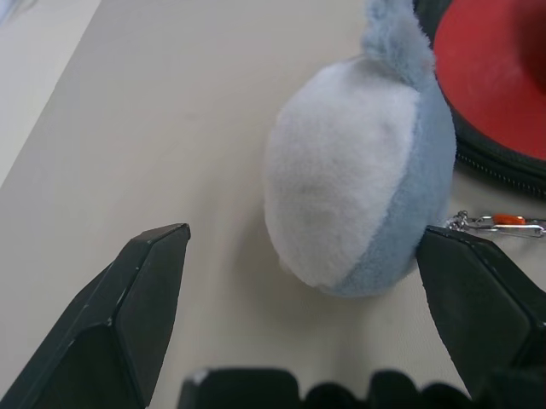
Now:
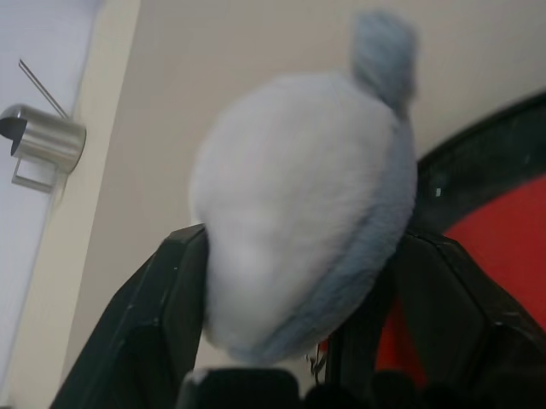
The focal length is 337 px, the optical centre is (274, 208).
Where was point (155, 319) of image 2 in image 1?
on the gripper
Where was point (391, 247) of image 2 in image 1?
on the gripper
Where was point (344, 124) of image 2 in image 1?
moved
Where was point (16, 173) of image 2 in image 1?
out of view
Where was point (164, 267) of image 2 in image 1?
on the gripper
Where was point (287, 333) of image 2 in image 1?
moved
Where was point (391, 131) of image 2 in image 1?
moved
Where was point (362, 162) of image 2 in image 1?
moved
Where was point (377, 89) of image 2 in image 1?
moved
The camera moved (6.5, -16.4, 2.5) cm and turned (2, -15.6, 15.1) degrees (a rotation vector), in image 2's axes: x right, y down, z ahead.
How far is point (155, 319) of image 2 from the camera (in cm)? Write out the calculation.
Match in image 1: it moves with the camera, so can't triangulate
Estimated depth: about 6.0 cm
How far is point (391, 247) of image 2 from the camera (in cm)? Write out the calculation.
Match in image 1: it moves with the camera, so can't triangulate
Estimated depth: about 8.1 cm
